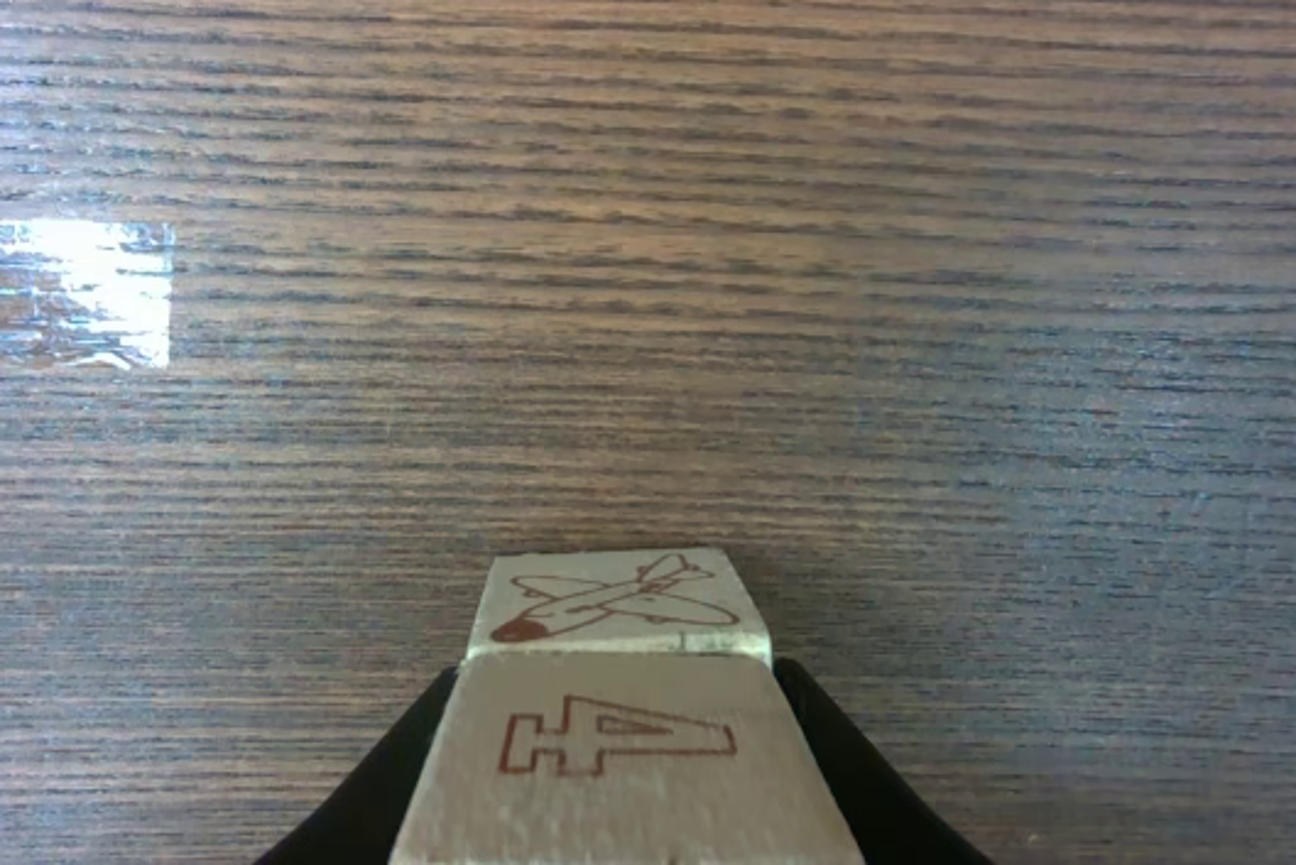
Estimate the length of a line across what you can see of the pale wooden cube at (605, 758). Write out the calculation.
Real size ≈ 3.3 cm
Edges: (429, 758), (812, 758)
Apparent size = 812 - 429 = 383 px
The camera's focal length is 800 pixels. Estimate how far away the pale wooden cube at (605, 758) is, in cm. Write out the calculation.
Distance from the camera = focal length * real size / apparent size = 800 * 3.3 / 383 = 6.9 cm
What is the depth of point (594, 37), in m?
0.10
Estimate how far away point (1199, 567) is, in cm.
11.3
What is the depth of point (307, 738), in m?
0.11
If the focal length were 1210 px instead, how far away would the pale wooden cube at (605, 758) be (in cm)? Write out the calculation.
Distance from the camera = focal length * real size / apparent size = 1210 * 3.3 / 383 = 10.4 cm
